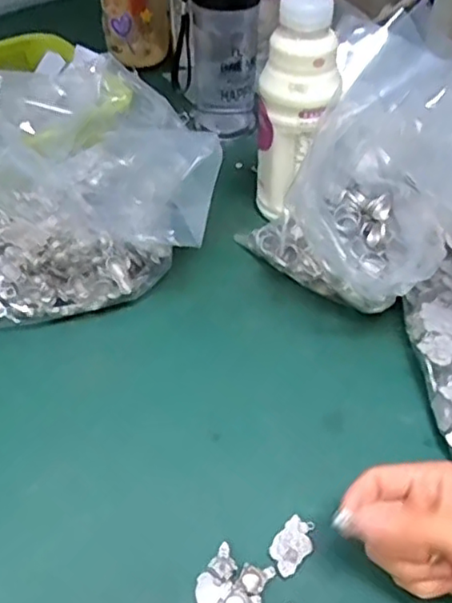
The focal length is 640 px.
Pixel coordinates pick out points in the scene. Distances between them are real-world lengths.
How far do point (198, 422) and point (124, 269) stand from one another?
14.4 centimetres

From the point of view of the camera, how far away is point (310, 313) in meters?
0.520

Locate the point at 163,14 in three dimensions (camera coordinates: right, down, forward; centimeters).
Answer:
(-7.6, -35.2, 79.8)

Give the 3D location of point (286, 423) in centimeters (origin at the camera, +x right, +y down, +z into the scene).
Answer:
(4.3, 8.7, 44.9)

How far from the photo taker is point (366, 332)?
1.658ft

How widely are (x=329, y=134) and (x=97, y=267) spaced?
21.0cm

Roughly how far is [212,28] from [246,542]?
0.481 metres

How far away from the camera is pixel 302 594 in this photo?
0.359m

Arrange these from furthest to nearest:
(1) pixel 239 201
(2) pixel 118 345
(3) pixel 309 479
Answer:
(1) pixel 239 201
(2) pixel 118 345
(3) pixel 309 479

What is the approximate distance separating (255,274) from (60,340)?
0.172 m

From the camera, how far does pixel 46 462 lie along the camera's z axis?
0.419 meters

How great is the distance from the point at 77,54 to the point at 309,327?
387mm

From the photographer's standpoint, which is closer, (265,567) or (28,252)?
(265,567)

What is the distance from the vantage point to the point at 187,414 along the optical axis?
449 millimetres

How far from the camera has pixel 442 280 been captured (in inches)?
18.99

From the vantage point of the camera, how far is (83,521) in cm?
39.4

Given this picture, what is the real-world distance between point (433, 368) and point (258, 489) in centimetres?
15.3

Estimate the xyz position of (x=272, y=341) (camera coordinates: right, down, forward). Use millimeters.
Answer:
(36, 32, 497)

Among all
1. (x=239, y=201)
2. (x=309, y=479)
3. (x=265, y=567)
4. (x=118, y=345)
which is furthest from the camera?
(x=239, y=201)

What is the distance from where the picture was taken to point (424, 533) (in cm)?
30.6

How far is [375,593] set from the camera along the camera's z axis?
0.359 m

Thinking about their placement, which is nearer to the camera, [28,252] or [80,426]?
[80,426]

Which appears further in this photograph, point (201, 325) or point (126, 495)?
point (201, 325)
